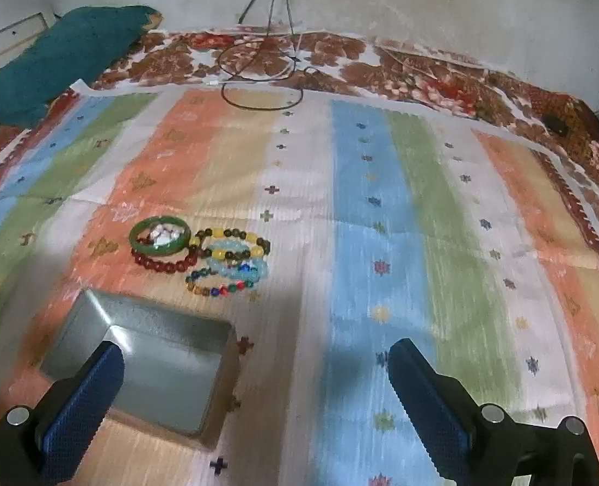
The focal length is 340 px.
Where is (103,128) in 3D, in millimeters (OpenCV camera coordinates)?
(-376, -230, 547)

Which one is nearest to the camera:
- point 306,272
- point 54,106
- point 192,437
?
point 192,437

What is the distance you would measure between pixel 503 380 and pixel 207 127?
578 millimetres

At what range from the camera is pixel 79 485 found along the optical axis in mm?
169

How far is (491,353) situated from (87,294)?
40.2cm

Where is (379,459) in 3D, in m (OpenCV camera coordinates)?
(0.071, 0.176, 0.228)

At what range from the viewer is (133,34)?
80.5 centimetres

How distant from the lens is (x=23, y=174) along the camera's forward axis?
1.450ft

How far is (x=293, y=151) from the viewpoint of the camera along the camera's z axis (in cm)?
51.8

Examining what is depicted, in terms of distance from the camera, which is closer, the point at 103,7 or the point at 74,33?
the point at 74,33

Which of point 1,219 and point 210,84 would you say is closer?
point 1,219

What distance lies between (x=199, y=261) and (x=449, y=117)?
26.22 inches

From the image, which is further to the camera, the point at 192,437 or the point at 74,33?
the point at 74,33

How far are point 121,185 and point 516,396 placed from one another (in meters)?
0.565

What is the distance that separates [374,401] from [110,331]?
252 mm

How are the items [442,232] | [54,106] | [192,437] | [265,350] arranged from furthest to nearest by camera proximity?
1. [54,106]
2. [442,232]
3. [265,350]
4. [192,437]

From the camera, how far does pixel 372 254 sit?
382mm

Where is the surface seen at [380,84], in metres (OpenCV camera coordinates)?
(0.210, -0.396, 0.760)

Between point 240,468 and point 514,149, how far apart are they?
81.3 centimetres

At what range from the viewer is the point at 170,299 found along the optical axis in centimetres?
32.0

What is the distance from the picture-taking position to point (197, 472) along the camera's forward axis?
0.206m

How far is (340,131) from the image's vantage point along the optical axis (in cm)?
57.7

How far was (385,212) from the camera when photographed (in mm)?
435
